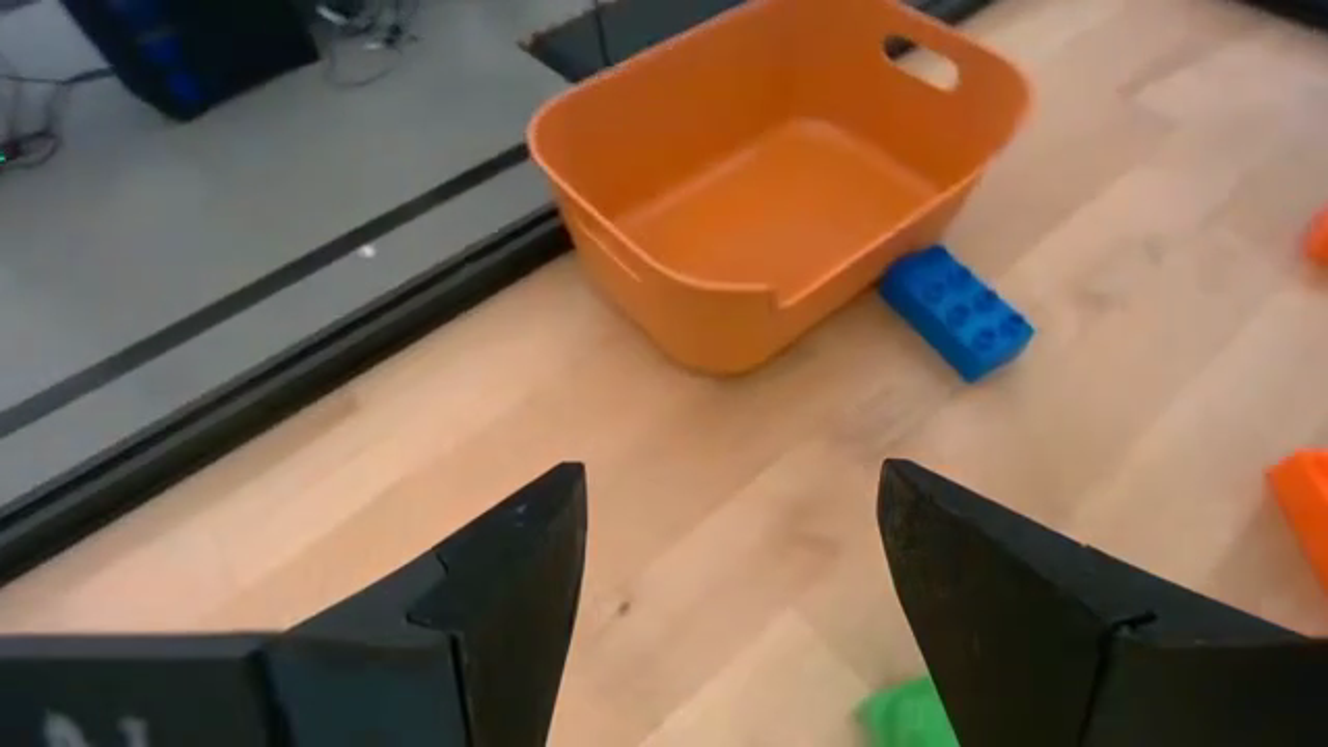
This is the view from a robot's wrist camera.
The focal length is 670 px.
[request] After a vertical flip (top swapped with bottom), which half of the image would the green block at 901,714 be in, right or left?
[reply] right
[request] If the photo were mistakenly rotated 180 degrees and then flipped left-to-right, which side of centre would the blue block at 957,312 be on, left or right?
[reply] right
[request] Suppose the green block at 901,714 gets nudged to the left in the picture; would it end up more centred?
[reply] yes
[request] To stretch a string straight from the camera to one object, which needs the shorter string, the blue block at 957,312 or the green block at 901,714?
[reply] the green block
